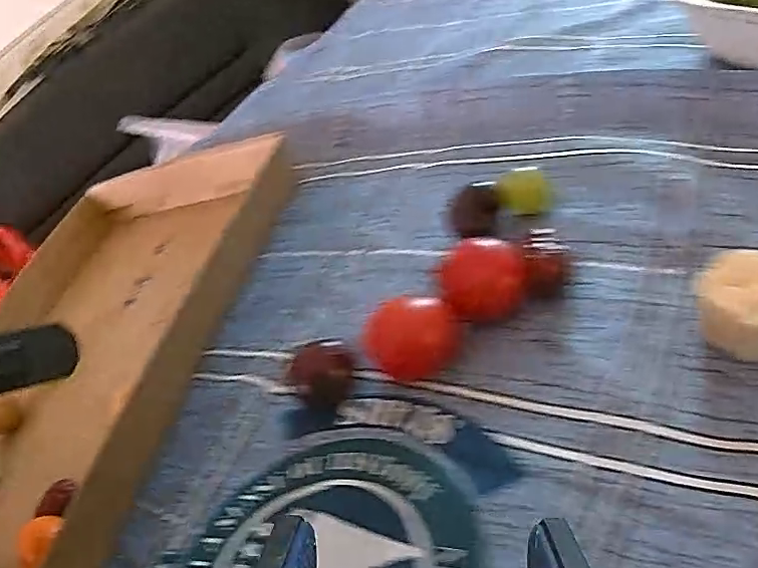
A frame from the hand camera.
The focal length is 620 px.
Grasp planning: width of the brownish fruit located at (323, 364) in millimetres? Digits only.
26
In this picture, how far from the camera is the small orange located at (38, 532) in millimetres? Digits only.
222
